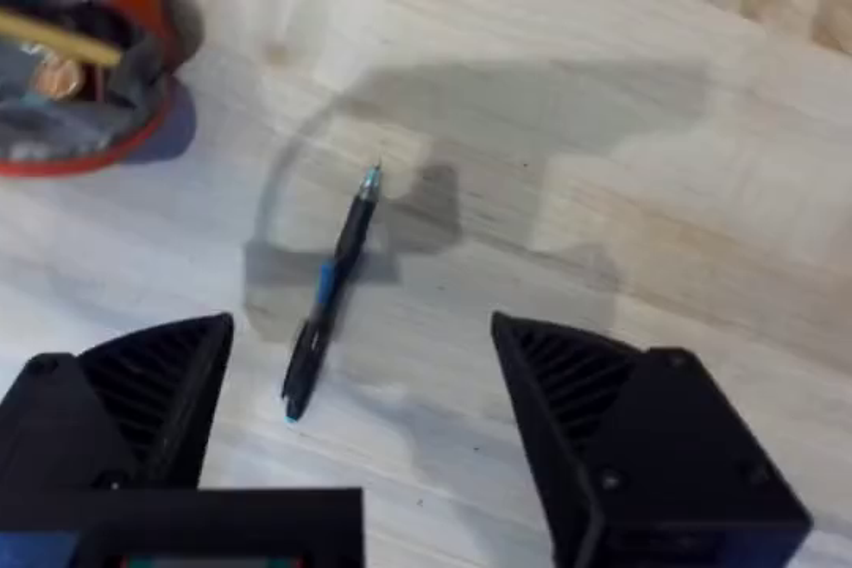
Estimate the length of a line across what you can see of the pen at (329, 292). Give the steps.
True size ≈ 14.1 cm
Edge pixels: (287, 415), (374, 167)
Size in the image = √((374 − 287)² + (415 − 167)²) = 263 px
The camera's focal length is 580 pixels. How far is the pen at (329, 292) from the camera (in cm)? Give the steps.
Distance = focal length × true size / size in the image = 580 × 14.1 / 263 = 31.1 cm
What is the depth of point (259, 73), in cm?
28.0
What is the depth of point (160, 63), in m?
0.262
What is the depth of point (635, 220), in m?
0.286
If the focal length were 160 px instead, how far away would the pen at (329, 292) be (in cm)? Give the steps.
Distance = focal length × true size / size in the image = 160 × 14.1 / 263 = 8.6 cm
